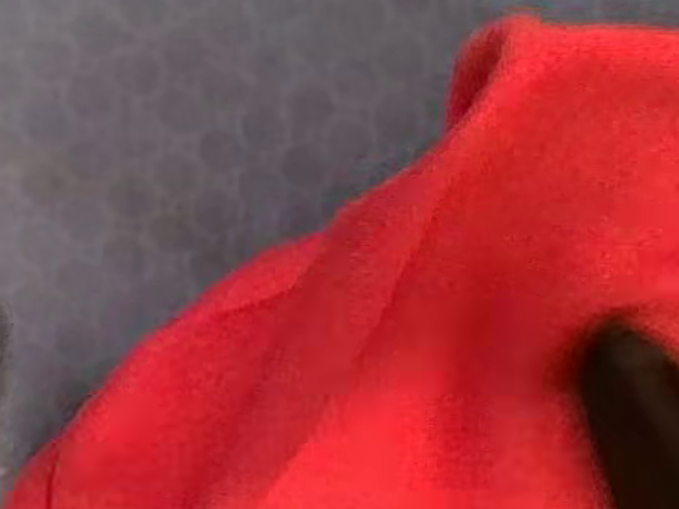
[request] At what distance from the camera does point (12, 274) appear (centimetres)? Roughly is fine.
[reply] 14 centimetres
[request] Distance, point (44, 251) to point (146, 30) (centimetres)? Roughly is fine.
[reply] 3 centimetres
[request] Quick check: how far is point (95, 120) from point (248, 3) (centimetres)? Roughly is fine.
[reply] 3 centimetres
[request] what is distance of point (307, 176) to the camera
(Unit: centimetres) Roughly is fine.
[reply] 15 centimetres
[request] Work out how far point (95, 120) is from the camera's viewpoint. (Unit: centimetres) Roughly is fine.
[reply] 14 centimetres
